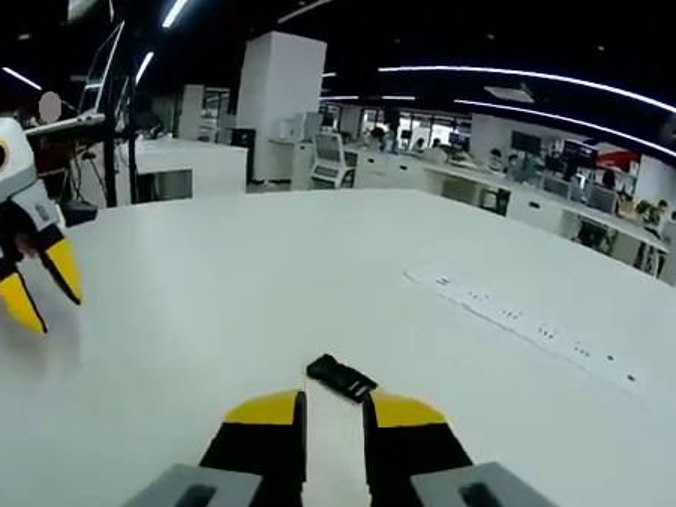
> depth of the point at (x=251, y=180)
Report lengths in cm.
It's roughly 453.6 centimetres from the lens.
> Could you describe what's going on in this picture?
A gripper with yellow-tipped fingers is positioned over a white table, close to a small black object, and another yellow-tipped gripper is visible at the left. A long white strip with sockets lies on the right side of the table. Behind it is a large office with a dark ceiling, bright strip lights, desks and people.
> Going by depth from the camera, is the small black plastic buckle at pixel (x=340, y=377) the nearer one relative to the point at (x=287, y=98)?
Yes.
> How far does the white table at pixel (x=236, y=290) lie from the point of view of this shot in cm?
Looks like 28.8 centimetres.
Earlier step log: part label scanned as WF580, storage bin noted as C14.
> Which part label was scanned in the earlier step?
The part label scanned was WF580.
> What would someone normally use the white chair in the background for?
It is normally used for sitting on while working at a desk.
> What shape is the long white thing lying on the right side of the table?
It is a long, narrow, flat strip, roughly rectangular.
